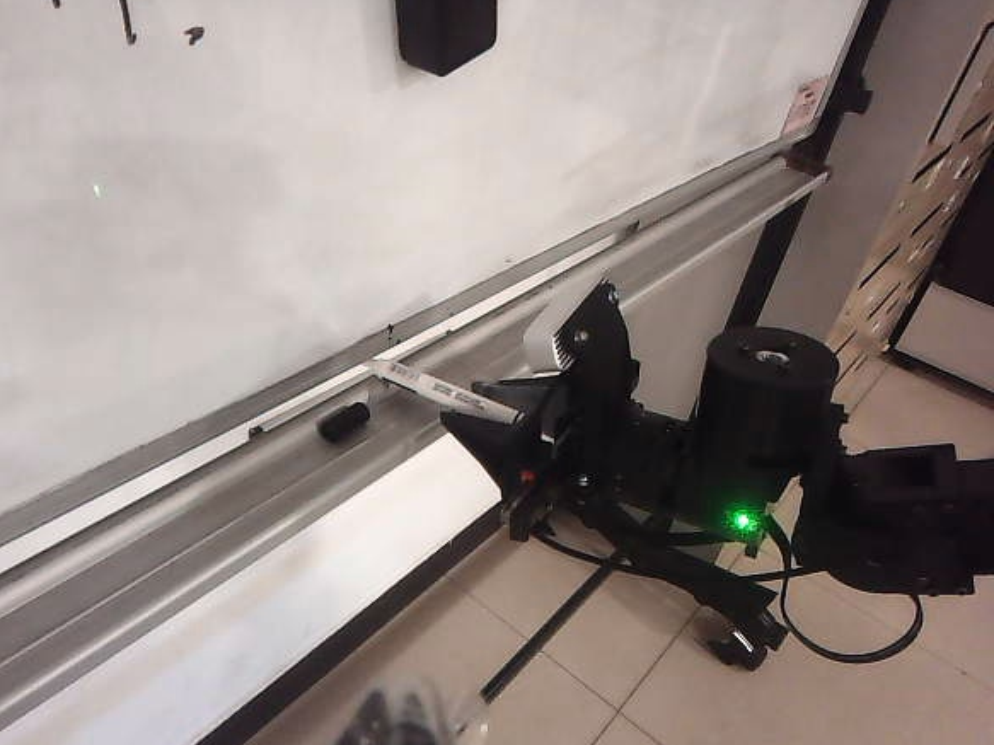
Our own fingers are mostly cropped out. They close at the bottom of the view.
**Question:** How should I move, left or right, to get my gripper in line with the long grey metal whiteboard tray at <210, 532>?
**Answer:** From what I can see, left.

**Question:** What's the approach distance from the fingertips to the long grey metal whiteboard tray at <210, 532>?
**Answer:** About 27.2cm along the axis.

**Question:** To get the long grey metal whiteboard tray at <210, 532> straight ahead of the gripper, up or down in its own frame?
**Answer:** The gripper should go down.

